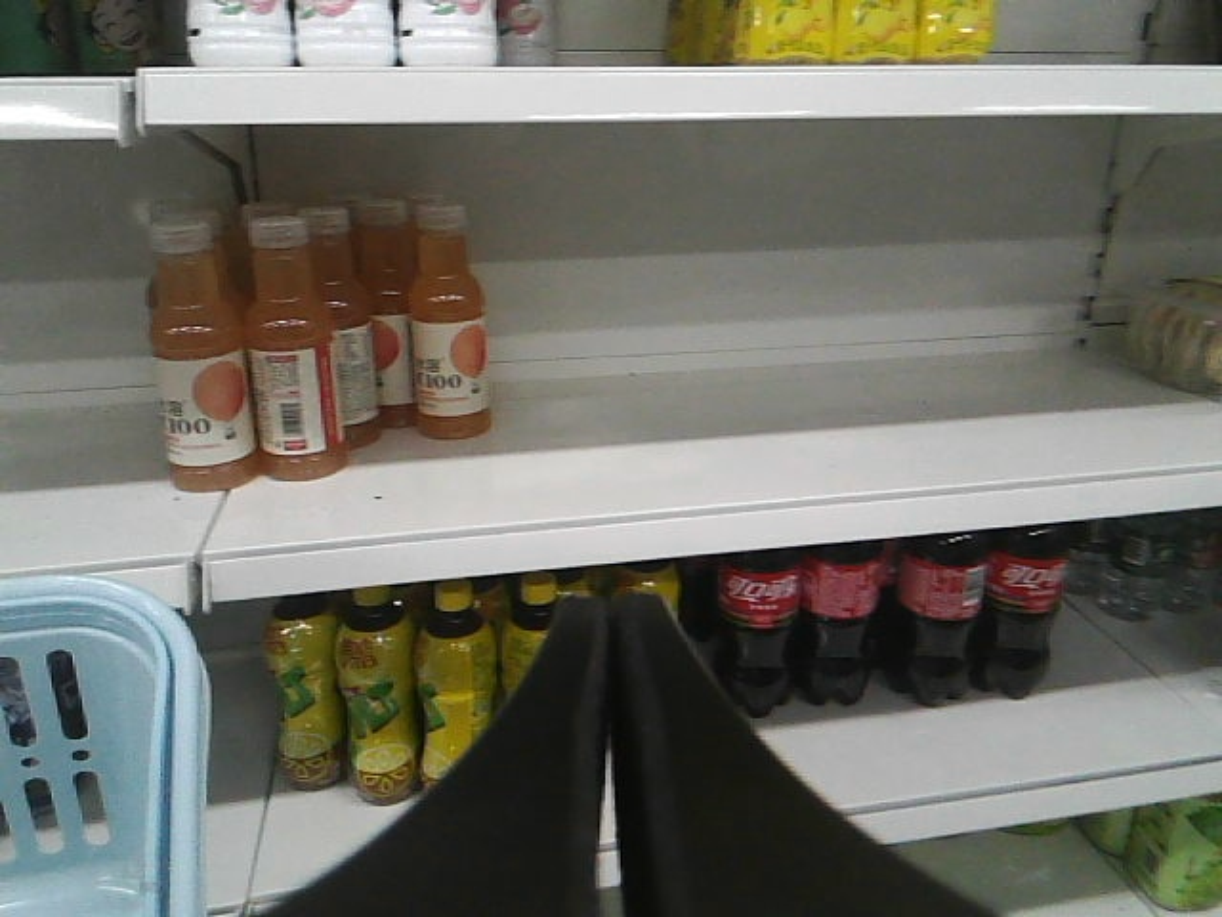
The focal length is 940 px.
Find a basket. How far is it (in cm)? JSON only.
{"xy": [104, 679], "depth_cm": 32.9}
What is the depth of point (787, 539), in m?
0.696
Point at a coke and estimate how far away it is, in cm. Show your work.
Position in the image: (757, 581)
Edge pixels: (724, 634), (787, 634)
Size in pixels = 787 − 724 = 63 px
True size ≈ 5.9 cm
Depth = focal length × true size ÷ size in pixels = 940 × 5.9 ÷ 63 = 88.0 cm
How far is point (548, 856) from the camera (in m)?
0.065
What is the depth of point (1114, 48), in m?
0.949
